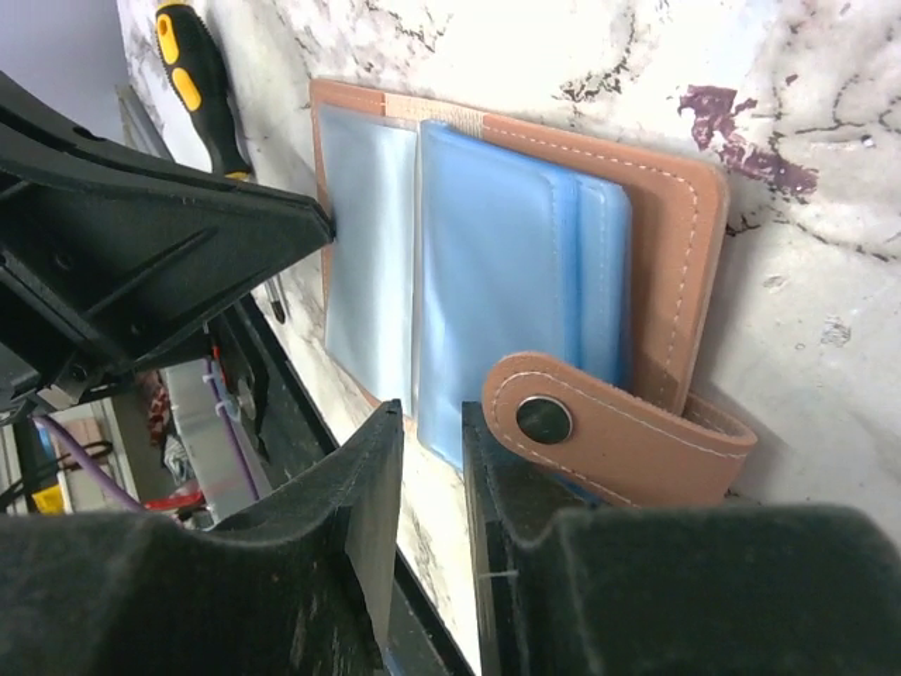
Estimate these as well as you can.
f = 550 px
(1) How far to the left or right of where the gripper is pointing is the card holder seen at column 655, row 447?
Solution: 38 mm right, more or less.
